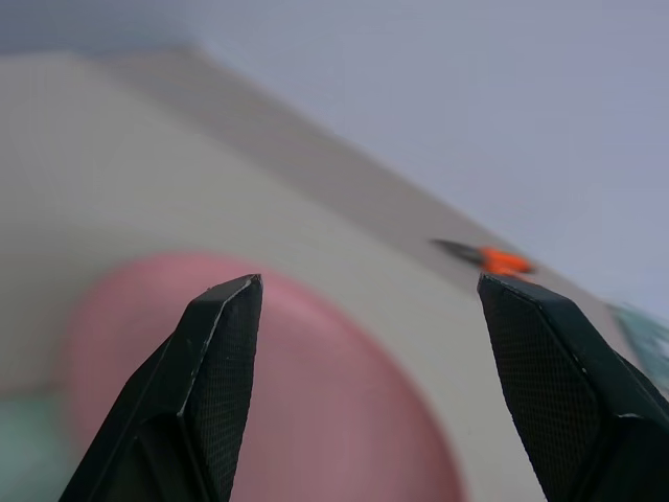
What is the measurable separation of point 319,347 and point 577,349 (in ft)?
0.699

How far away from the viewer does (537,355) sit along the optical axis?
0.240 ft

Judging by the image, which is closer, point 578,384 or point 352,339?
point 578,384

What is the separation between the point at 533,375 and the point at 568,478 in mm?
17

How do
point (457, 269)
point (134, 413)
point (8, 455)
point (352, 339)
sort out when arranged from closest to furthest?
point (134, 413)
point (8, 455)
point (352, 339)
point (457, 269)

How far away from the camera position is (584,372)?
6.1cm

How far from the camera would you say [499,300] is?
91 mm

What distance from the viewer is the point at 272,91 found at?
540 millimetres

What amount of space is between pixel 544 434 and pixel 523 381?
0.034ft

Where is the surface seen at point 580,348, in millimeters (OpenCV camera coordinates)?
(39, 15, 65)

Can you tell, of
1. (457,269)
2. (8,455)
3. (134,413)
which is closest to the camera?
(134,413)

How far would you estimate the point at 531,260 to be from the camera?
0.614 metres

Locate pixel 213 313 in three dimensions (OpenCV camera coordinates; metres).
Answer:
(-0.022, 0.011, 0.074)

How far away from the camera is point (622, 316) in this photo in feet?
2.014

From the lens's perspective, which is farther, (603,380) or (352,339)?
(352,339)

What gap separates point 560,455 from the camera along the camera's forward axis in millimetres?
66

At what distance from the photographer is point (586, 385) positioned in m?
0.060

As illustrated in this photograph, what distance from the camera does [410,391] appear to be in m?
0.250

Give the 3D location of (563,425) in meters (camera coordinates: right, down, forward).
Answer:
(0.037, 0.028, 0.066)

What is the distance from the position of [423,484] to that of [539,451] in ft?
0.536

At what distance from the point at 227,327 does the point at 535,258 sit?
0.624 m

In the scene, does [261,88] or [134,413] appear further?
[261,88]
